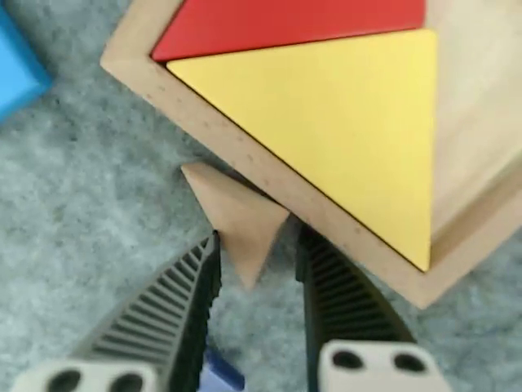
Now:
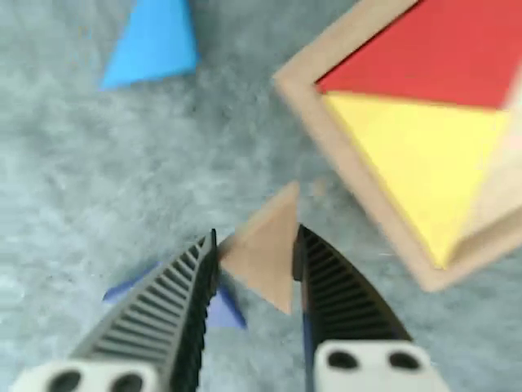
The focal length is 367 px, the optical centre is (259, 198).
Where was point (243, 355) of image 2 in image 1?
out of view
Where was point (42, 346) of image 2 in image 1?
out of view
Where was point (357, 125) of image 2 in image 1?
[255, 87]
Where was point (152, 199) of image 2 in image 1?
[72, 254]
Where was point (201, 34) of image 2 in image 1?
[44, 49]
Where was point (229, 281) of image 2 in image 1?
hidden
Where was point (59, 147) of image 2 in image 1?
out of view
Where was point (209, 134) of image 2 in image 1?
[101, 159]
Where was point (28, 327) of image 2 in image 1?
out of view
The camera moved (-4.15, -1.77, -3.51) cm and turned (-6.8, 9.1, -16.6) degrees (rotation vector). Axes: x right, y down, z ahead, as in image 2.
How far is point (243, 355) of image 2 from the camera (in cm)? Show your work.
In image 1: out of view, so can't triangulate
Depth ≈ 19.5 cm
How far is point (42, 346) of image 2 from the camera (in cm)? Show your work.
In image 1: out of view, so can't triangulate
Depth ≈ 19.0 cm
